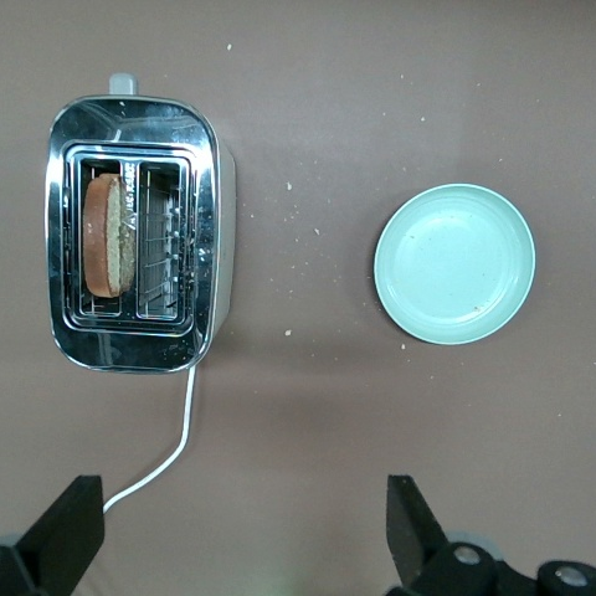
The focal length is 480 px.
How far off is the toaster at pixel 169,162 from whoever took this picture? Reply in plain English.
The range from the camera to the toaster at pixel 169,162 is 16.3 in.
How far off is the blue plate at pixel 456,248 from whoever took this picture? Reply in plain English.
The range from the camera to the blue plate at pixel 456,248 is 23.7 in.
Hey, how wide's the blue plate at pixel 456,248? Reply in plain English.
The blue plate at pixel 456,248 is approximately 7.8 in in width.
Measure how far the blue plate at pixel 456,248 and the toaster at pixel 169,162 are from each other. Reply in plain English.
Going straight from the blue plate at pixel 456,248 to the toaster at pixel 169,162 covers 14.7 in.
